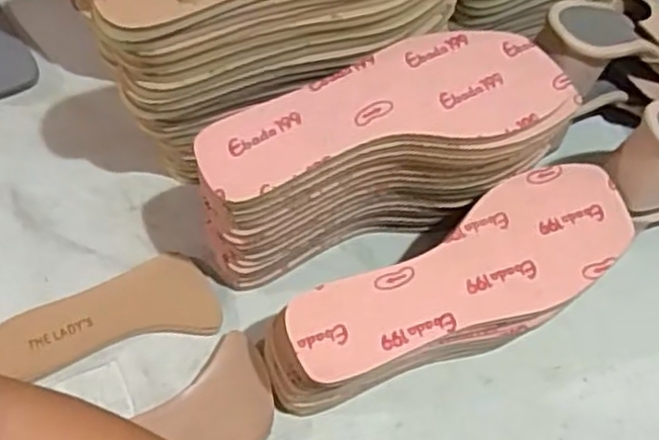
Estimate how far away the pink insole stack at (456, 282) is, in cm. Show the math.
Opposite edges: (272, 391), (621, 195)
Actual span ≈ 26.9 cm
Span in the image = √((621 - 272)² + (391 - 195)²) = 400 px
Focal length ≈ 740 px
Distance from the camera = focal length × actual span / span in the image = 740 × 26.9 / 400 = 49.8 cm
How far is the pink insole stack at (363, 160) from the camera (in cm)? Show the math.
Opposite edges: (206, 230), (566, 75)
Actual span ≈ 27.0 cm
Span in the image = √((566 - 206)² + (230 - 75)²) = 392 px
Distance from the camera = focal length × actual span / span in the image = 740 × 27.0 / 392 = 51.0 cm
